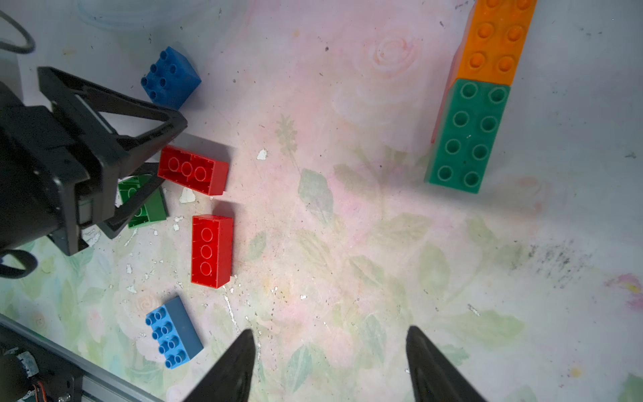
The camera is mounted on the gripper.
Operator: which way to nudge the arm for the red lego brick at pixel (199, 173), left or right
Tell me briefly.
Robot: Going by the photo, left.
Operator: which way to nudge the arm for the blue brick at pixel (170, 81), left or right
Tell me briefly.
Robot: Going by the photo, left.
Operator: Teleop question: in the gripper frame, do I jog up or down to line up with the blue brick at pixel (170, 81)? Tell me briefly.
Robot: It's up.
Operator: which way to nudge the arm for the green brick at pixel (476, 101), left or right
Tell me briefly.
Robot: Going by the photo, right.
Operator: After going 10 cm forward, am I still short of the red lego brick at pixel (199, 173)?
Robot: yes
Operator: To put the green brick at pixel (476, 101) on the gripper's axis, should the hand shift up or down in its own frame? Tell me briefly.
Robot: It's up.
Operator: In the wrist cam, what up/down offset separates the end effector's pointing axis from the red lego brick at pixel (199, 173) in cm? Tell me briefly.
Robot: Move 1.8 cm up.
